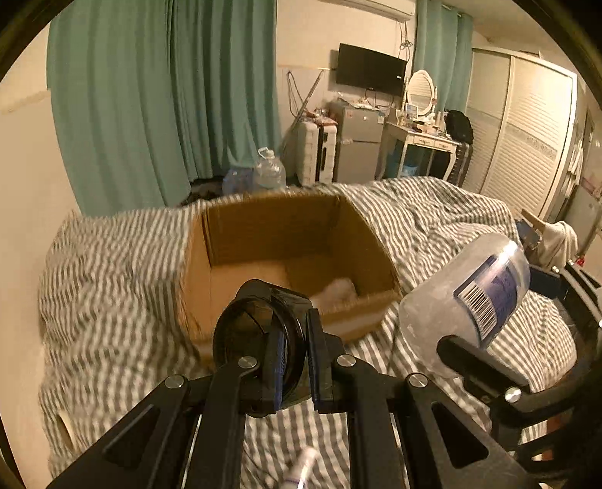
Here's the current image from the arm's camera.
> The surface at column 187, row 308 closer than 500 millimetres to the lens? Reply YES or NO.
YES
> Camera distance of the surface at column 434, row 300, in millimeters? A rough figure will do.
108
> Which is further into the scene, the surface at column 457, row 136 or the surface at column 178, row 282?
surface at column 457, row 136
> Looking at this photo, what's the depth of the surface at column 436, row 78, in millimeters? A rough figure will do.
1767
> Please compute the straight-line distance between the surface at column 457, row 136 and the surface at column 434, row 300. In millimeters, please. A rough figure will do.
2779
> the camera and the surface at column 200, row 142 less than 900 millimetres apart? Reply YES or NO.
NO
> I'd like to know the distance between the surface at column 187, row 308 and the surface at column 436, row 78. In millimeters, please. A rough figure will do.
2918
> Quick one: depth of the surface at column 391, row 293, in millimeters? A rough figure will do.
273
